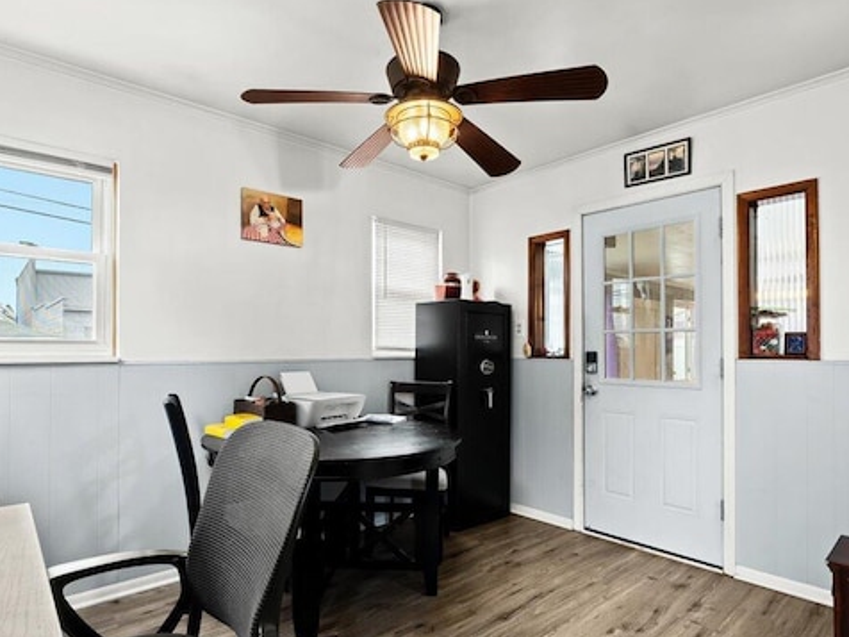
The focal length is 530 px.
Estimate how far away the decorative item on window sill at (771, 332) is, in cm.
283.4
